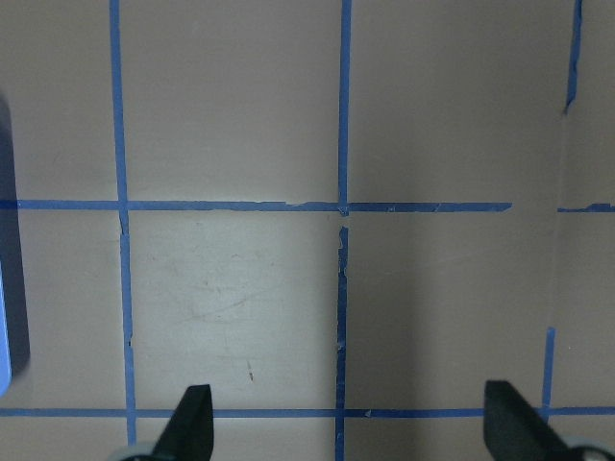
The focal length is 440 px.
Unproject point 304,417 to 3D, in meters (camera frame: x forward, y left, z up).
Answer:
(0.520, 0.009, -0.220)

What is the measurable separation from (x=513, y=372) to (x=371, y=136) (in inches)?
12.54

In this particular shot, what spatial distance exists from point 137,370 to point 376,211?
1.070 feet

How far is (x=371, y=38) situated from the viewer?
46.9cm

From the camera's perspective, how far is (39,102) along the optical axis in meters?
0.471

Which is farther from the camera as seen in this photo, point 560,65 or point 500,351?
point 500,351

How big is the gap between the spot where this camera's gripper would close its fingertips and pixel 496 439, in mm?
51

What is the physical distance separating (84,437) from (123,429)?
0.156 feet

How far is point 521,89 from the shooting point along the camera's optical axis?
0.478 meters

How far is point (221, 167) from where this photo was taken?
0.483 m

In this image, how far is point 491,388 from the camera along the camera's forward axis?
0.140 meters

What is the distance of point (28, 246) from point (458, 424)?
53.2 cm

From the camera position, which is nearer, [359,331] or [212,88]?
[212,88]

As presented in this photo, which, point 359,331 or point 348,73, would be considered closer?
point 348,73

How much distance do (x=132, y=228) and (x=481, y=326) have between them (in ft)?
1.342

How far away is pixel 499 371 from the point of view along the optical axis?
516mm

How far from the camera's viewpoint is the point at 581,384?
0.520 metres

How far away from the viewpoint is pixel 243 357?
1.671 feet

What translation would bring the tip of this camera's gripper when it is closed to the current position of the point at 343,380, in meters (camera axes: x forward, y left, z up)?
(0.354, -0.025, -0.117)

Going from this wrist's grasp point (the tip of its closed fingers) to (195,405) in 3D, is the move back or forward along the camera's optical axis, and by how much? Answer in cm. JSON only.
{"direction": "back", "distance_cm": 3.2}

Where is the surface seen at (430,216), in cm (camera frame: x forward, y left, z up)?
(49.3, -13.1, 1.5)

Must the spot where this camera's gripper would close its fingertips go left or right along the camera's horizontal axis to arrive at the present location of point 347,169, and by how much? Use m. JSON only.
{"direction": "right", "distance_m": 0.027}

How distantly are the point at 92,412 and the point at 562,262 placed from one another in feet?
1.856

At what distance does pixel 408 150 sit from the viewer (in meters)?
0.484

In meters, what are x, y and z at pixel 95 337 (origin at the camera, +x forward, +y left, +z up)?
(0.504, 0.245, -0.123)
